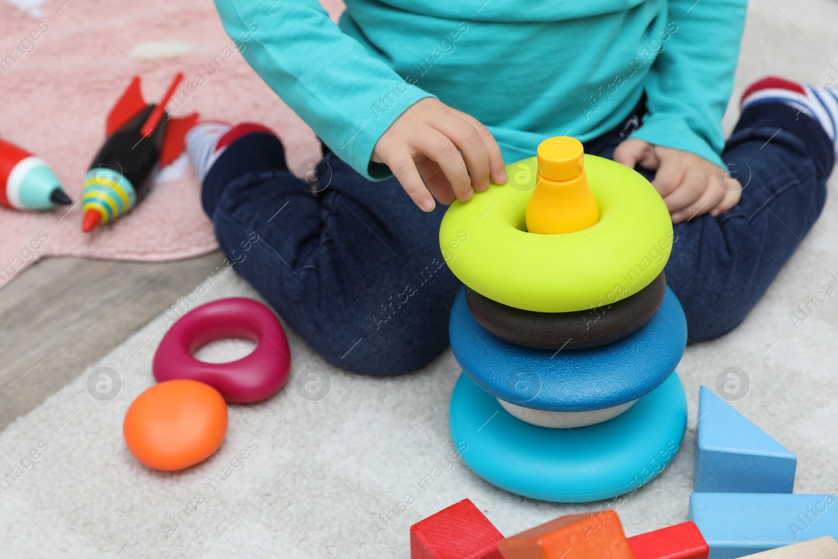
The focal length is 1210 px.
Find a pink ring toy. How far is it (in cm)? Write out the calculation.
Pixel: (234, 373)
Edges: (160, 344), (289, 354)
Apparent size = √((289 − 160)² + (354 − 344)²) = 129 px
Actual size ≈ 8.6 cm
Depth = focal length × actual size / apparent size = 1210 × 8.6 / 129 = 80.7 cm
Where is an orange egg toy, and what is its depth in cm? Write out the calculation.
Pixel: (175, 424)
Edges: (125, 441), (226, 406)
Apparent size = √((226 − 125)² + (441 − 406)²) = 107 px
Actual size ≈ 6.6 cm
Depth = focal length × actual size / apparent size = 1210 × 6.6 / 107 = 74.6 cm
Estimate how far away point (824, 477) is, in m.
0.72
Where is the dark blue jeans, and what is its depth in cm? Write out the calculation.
Pixel: (409, 284)
Edges: (233, 259), (821, 209)
Apparent size = √((821 − 233)² + (259 − 209)²) = 590 px
Actual size ≈ 40.2 cm
Depth = focal length × actual size / apparent size = 1210 × 40.2 / 590 = 82.4 cm
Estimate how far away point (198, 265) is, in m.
0.92
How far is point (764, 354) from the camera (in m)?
0.81
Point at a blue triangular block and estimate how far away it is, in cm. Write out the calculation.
Pixel: (738, 452)
Edges: (698, 416), (790, 492)
Apparent size = √((790 − 698)² + (492 − 416)²) = 119 px
Actual size ≈ 6.9 cm
Depth = focal length × actual size / apparent size = 1210 × 6.9 / 119 = 70.2 cm
